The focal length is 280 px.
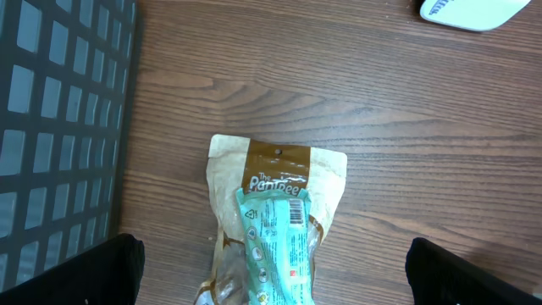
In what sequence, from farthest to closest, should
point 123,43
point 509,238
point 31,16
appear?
point 509,238 → point 123,43 → point 31,16

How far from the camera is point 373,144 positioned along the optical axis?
12.37 inches

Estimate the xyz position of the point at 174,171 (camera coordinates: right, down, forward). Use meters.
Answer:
(-0.112, 0.021, 0.318)

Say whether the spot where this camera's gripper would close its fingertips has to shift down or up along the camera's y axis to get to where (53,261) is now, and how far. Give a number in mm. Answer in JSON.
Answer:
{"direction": "down", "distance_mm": 45}

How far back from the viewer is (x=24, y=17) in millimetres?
152

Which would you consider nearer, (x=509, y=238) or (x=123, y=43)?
(x=123, y=43)

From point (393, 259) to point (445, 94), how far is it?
199mm

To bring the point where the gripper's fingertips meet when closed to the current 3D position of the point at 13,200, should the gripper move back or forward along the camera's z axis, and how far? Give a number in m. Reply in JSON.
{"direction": "forward", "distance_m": 0.062}

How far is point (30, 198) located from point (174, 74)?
0.640 feet

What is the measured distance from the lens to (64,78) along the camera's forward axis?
187 millimetres

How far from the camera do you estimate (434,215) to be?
0.311 meters

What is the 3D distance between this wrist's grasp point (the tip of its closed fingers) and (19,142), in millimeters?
163

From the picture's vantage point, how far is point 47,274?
64 millimetres

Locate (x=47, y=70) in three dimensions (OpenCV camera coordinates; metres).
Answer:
(-0.142, -0.052, 0.171)

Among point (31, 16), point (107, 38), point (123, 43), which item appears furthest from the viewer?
point (123, 43)

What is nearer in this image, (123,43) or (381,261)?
(123,43)

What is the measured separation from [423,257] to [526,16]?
384 millimetres

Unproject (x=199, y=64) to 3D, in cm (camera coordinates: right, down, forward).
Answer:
(-8.4, -10.3, 32.0)

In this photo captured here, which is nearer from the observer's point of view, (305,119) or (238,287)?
(238,287)

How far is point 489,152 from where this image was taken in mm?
311

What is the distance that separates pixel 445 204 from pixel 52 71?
0.382m

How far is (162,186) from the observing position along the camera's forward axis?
0.318 metres

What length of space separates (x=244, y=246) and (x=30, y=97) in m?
0.205

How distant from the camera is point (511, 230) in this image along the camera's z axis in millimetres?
309

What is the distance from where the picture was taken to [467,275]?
68mm

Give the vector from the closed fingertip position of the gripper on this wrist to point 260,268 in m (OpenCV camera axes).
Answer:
(-0.009, 0.070, 0.149)

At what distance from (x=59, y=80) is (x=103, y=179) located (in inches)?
4.08
